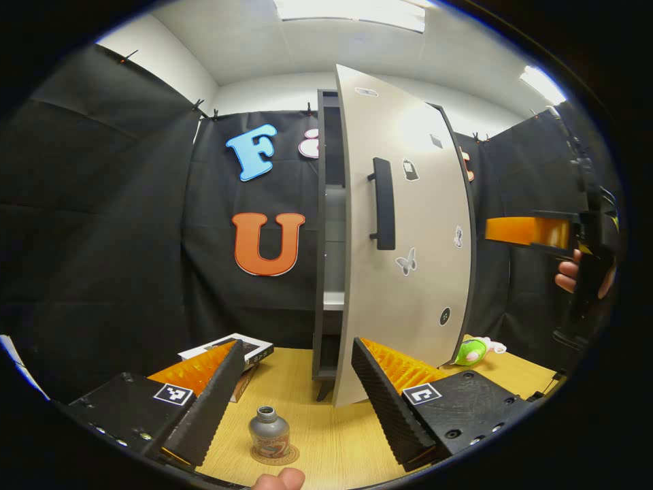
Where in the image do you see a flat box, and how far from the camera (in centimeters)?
(255, 348), 52.4 centimeters

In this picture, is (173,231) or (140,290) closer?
(140,290)

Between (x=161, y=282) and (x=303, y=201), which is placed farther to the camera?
(x=303, y=201)

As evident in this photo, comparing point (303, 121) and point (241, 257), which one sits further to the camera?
point (303, 121)

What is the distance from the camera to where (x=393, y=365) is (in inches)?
3.90

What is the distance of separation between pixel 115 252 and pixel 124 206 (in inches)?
7.41

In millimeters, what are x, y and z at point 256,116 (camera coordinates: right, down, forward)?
(-360, -803, 945)

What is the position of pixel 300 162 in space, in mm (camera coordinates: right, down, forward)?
(-112, -430, 926)

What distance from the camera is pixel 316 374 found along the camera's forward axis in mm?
394

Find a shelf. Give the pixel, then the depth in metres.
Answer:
[332, 300], 0.417 metres

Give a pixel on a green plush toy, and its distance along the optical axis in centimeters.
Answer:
(471, 351), 46.9 centimeters

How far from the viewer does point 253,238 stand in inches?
32.22

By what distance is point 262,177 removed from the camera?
0.90 meters

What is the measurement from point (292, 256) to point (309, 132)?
2.323 feet

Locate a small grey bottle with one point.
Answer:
(269, 429)

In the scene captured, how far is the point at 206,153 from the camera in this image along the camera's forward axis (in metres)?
0.84

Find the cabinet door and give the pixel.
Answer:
(414,272)

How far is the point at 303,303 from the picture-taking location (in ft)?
2.56

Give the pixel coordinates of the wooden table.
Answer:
(330,412)

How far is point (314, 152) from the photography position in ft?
3.08

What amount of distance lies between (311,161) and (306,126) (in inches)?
10.39

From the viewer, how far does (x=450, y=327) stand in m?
0.38

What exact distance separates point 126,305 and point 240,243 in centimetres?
53.7
